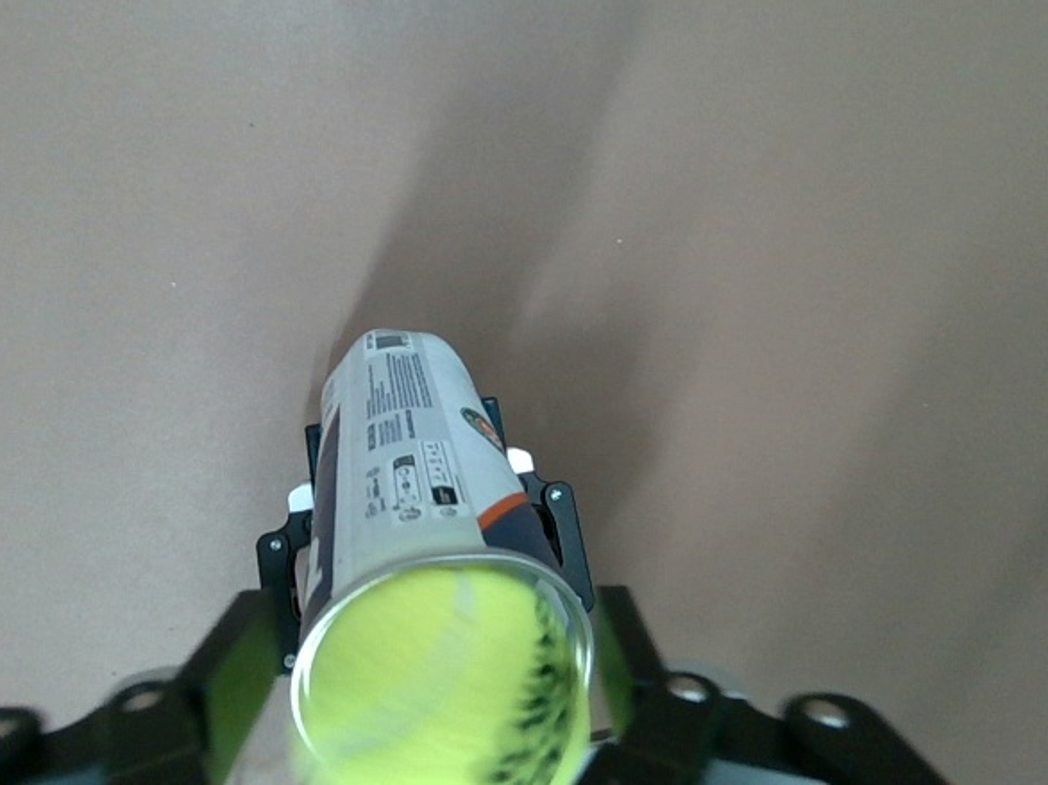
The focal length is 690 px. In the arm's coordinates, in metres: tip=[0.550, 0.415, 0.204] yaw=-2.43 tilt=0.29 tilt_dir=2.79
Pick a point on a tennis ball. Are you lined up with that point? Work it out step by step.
Tennis ball: pixel (442, 678)
Spot straight below the gripper: (434, 610)
Offset right in the picture ≈ 0.000 m
Offset up in the picture ≈ -0.003 m
Picture right, in the arm's axes = (cos(yaw), sin(yaw)) = (cos(-2.43), sin(-2.43)) = (-0.757, -0.653)
Picture up, in the arm's axes = (-sin(yaw), cos(yaw)) = (0.653, -0.757)
Move = offset right × picture right + offset up × picture up = 0.000 × (-0.757, -0.653) + (-0.003) × (0.653, -0.757) = (-0.002, 0.002) m
Target = tip + move = (0.550, 0.415) + (-0.002, 0.002) = (0.548, 0.417) m
Distance to move = √((-0.002)² + 0.002²) = 0.003 m
Lined up (within 0.02 m)? 0.003 < 0.02, so yes
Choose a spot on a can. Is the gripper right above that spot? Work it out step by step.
Can: pixel (417, 489)
Spot straight below the gripper: (434, 610)
Offset right in the picture ≈ -0.001 m
Offset up in the picture ≈ 0.020 m
Picture right, in the arm's axes = (cos(yaw), sin(yaw)) = (cos(-2.43), sin(-2.43)) = (-0.757, -0.653)
Picture up, in the arm's axes = (-sin(yaw), cos(yaw)) = (0.653, -0.757)
Move = offset right × picture right + offset up × picture up = -0.001 × (-0.757, -0.653) + 0.020 × (0.653, -0.757) = (0.014, -0.014) m
Target = tip + move = (0.550, 0.415) + (0.014, -0.014) = (0.564, 0.401) m
Distance to move = √(0.014² + (-0.014)²) = 0.01980 m
Lined up (within 0.02 m)? 0.01980 < 0.02, so yes
